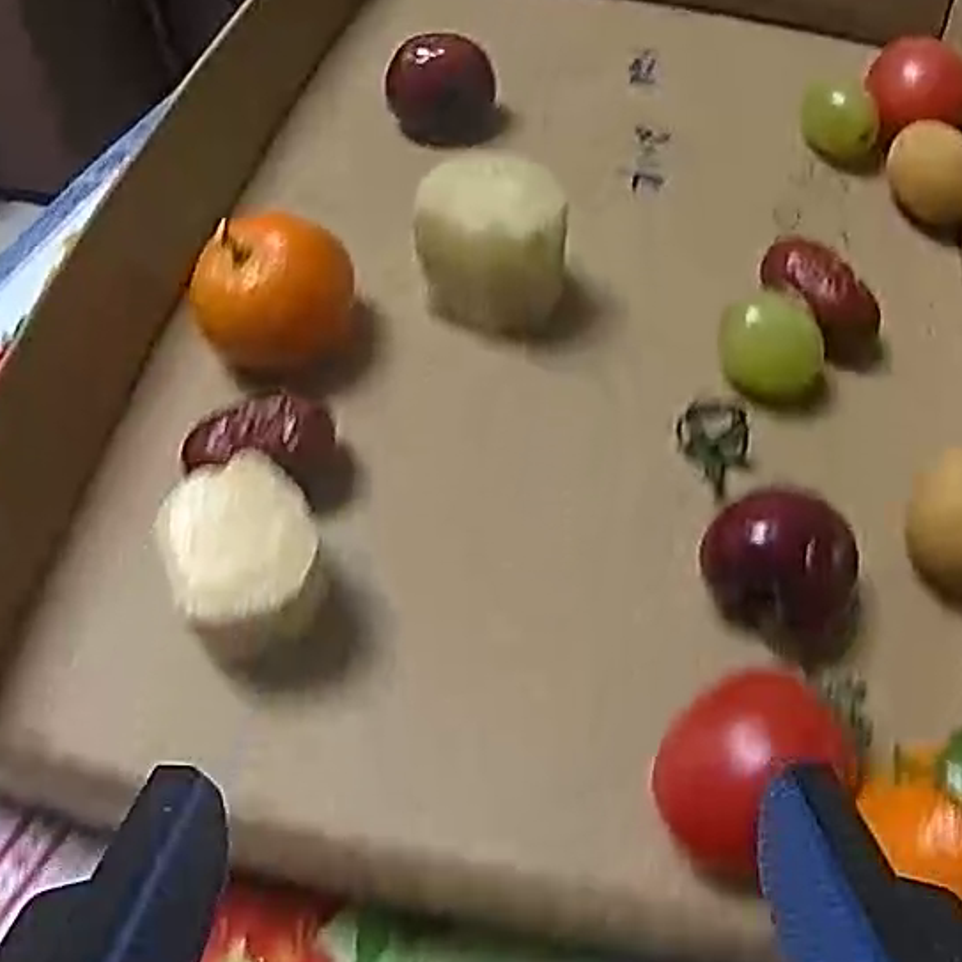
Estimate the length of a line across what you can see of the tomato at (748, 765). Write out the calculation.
True span ≈ 3.2 cm
Edge pixels: (675, 839), (818, 696)
Span in the image = √((818 − 675)² + (839 − 696)²) = 202 px
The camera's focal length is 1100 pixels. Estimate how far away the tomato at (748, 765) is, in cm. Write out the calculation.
Distance = focal length × true span ÷ span in the image = 1100 × 3.2 ÷ 202 = 17.4 cm
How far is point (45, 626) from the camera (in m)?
0.207
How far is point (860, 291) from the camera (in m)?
0.233
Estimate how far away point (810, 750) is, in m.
0.161
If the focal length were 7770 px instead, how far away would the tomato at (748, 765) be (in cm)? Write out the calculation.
Distance = focal length × true span ÷ span in the image = 7770 × 3.2 ÷ 202 = 123.1 cm
